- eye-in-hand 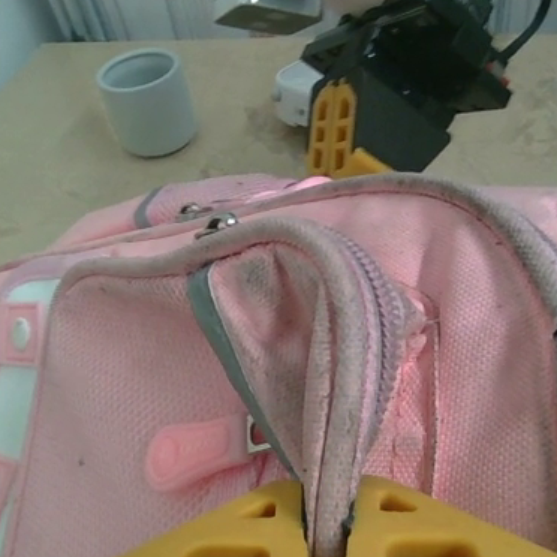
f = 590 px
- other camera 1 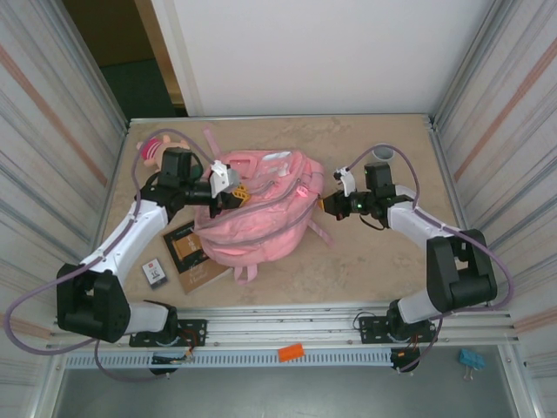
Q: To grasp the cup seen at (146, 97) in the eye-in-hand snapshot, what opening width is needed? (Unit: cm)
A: Best guess: 8 cm.
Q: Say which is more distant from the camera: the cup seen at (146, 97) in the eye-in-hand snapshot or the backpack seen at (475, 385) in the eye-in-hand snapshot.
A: The cup.
